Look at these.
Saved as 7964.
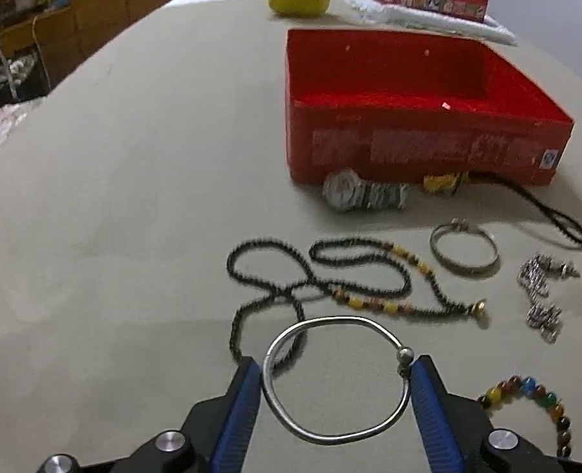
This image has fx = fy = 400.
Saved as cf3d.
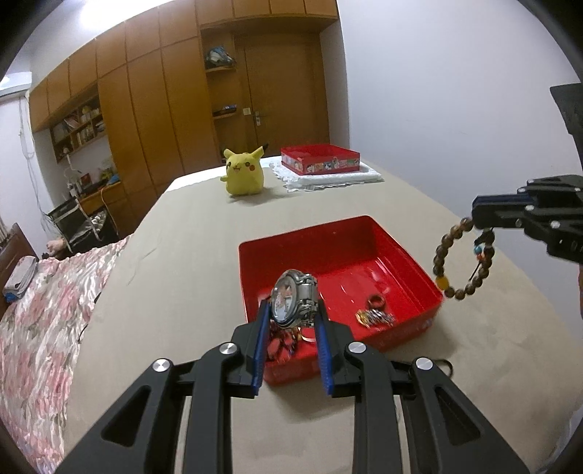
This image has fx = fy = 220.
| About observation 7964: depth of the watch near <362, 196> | 0.28 m. |
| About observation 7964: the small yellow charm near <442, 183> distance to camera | 0.29 m. |
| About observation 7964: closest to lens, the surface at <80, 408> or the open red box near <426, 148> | The surface at <80, 408>. |
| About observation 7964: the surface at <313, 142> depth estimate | 0.28 m. |
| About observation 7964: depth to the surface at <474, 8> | 0.73 m. |
